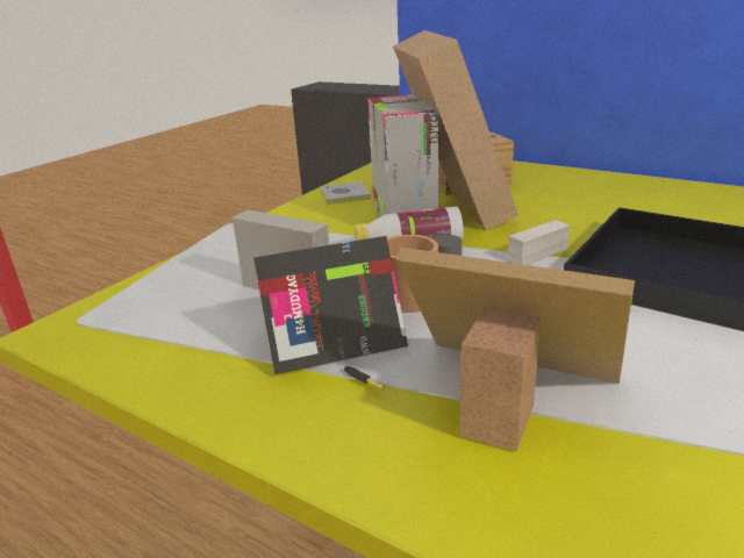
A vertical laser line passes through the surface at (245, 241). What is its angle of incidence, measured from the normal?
90 deg.
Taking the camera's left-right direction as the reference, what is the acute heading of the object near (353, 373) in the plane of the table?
43 deg.
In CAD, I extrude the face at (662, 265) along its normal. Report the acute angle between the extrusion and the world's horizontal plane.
90 deg.
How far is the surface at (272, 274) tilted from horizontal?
59 deg.
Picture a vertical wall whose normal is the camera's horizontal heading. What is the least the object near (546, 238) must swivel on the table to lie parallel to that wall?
33 deg.
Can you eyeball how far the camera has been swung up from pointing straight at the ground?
63 deg.
